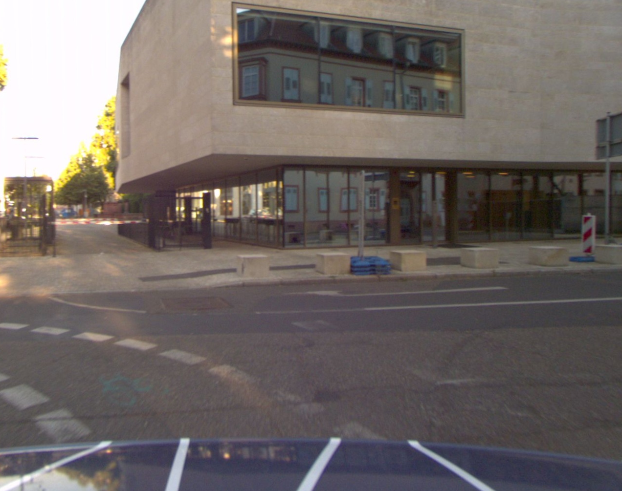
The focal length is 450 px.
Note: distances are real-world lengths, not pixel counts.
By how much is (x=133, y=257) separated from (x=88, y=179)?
142ft

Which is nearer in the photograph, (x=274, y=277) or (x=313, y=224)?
(x=274, y=277)

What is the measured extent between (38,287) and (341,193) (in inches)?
1099

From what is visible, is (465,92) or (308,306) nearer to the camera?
(308,306)

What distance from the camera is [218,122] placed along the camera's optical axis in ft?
38.5

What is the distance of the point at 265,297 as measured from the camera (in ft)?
31.4

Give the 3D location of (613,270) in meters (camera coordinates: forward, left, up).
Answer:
(14.25, -7.37, -0.56)

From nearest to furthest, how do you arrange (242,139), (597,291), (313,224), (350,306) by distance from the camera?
(350,306) < (597,291) < (242,139) < (313,224)

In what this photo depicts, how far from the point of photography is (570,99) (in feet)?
59.6

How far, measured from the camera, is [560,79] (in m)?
18.0

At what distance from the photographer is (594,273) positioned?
13.6m

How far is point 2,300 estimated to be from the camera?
7.82 m

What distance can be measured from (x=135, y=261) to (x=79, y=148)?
153 ft

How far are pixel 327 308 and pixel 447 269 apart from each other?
5.80 meters

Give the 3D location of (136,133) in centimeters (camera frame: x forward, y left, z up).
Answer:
(1917, 809, 519)

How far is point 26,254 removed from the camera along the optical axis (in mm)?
12815

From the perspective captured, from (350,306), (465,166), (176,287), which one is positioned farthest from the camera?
(465,166)

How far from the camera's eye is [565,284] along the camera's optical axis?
12.2 metres

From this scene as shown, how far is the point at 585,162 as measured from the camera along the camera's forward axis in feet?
61.2

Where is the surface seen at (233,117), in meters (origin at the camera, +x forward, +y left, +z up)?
(11.96, 2.19, 3.51)

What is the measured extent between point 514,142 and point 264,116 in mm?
9091

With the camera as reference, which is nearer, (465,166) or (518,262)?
(518,262)

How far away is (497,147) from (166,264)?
38.1ft
